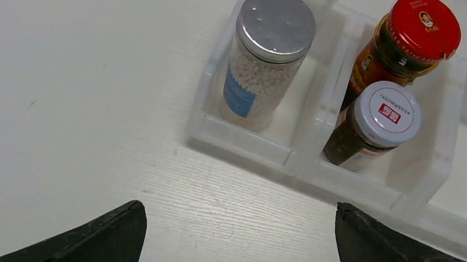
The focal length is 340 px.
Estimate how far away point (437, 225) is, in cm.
35.2
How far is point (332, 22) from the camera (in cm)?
36.0
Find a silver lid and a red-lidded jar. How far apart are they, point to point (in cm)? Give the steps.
Silver lid: at (276, 23), depth ≈ 24.2 cm
Red-lidded jar: at (417, 36), depth ≈ 28.1 cm
Difference across the image ≈ 12.0 cm
Depth difference = 28.1 - 24.2 = 3.9 cm
Distance = √(difference across the image² + depth difference²) = √(12.0² + 3.9²) = 12.6 cm
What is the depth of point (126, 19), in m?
0.392
